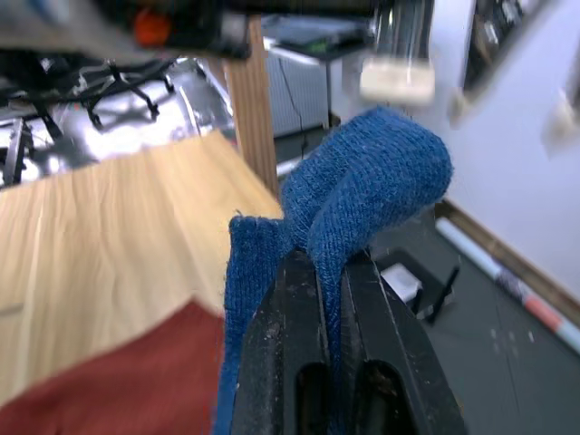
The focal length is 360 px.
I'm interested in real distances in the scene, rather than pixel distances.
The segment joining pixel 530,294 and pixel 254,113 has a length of 102.4 centimetres.
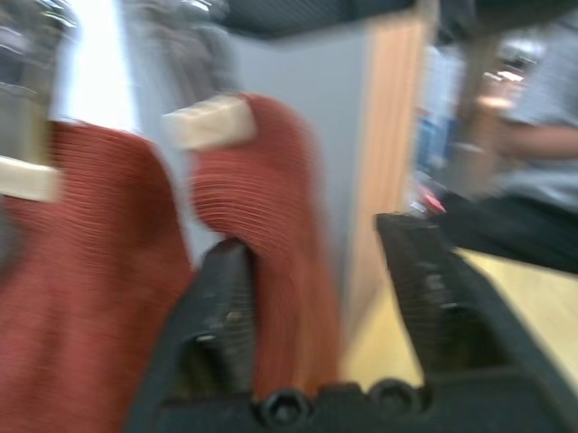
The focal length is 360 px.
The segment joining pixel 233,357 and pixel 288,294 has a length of 2.5 centimetres.
